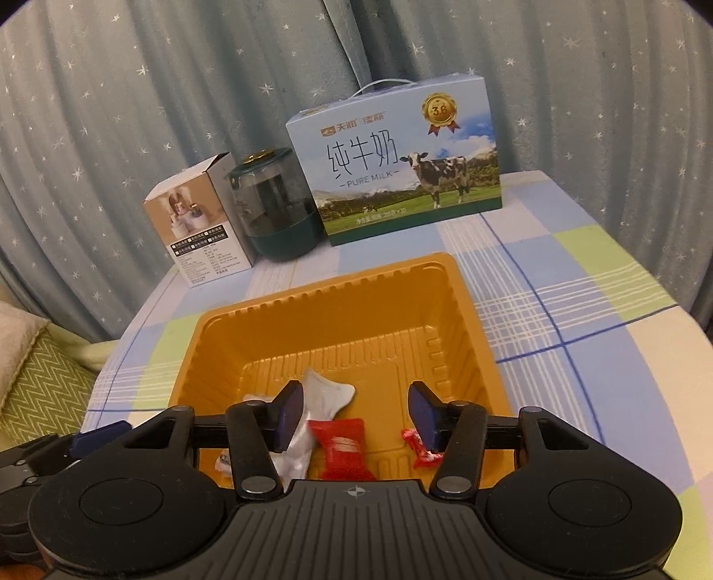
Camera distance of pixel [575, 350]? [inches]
It's 10.2 in away.
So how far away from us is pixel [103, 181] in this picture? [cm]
Somewhere near 63.7 cm.
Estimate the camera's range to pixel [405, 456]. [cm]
Approximately 24.2 cm.
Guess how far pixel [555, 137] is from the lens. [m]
0.554 m or so.
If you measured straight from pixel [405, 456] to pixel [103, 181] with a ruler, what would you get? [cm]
They're about 92.0 cm apart.
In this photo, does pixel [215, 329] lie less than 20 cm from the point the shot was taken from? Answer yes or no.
No.
